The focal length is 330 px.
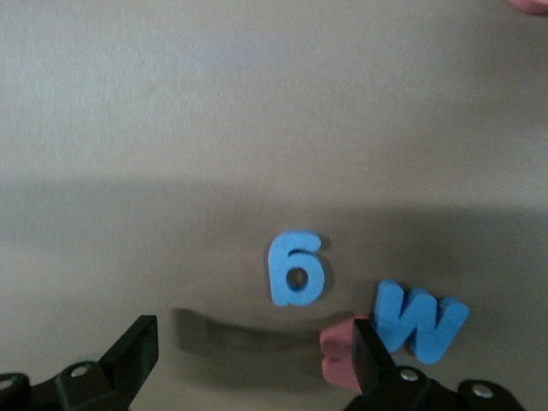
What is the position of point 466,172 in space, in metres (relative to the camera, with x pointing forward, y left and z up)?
(0.138, -0.080, 0.015)

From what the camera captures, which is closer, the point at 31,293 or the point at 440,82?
the point at 440,82

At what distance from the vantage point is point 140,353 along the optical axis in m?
0.133

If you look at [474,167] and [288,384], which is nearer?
[474,167]

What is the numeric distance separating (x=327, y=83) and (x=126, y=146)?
0.296ft

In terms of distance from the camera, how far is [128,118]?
0.466 feet

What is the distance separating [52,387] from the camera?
0.337 ft

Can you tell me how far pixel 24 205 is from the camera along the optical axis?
15.0 centimetres

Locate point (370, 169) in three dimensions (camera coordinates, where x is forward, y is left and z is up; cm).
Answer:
(14.0, -4.0, 1.7)

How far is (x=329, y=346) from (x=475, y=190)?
0.306 ft

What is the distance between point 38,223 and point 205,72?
0.337ft

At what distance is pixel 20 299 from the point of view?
158 millimetres

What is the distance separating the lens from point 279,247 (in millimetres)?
142

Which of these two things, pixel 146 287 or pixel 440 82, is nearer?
pixel 440 82

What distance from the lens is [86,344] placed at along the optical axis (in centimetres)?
16.0

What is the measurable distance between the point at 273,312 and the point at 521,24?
0.512ft

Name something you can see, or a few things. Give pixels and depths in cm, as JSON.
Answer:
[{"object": "red lowercase letter", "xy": [338, 353], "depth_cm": 15.1}]

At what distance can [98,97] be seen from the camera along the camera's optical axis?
14.1 centimetres
